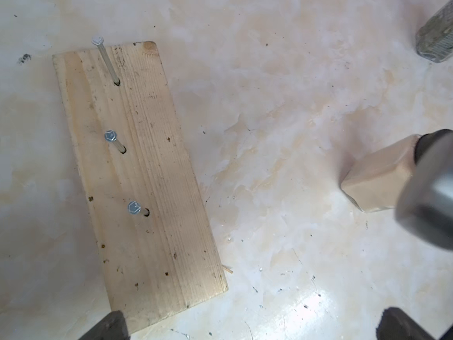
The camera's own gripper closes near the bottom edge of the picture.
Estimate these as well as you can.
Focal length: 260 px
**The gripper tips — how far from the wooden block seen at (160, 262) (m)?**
Approx. 0.113 meters.

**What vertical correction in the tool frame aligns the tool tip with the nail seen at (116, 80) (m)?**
0.060 meters up.

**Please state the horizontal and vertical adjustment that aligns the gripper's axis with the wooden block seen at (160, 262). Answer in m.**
0.065 meters left and 0.047 meters down.

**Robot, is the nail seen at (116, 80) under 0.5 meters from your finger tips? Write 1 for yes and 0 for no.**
1

